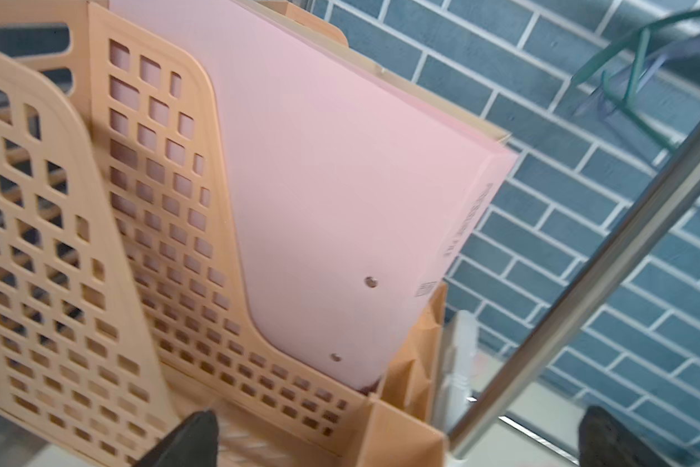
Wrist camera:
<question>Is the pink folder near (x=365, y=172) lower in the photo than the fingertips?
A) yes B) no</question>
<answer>B) no</answer>
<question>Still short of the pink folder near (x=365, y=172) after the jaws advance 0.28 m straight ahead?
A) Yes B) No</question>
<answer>B) No</answer>
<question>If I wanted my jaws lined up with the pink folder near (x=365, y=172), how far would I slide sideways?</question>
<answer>1.7 cm to the left</answer>
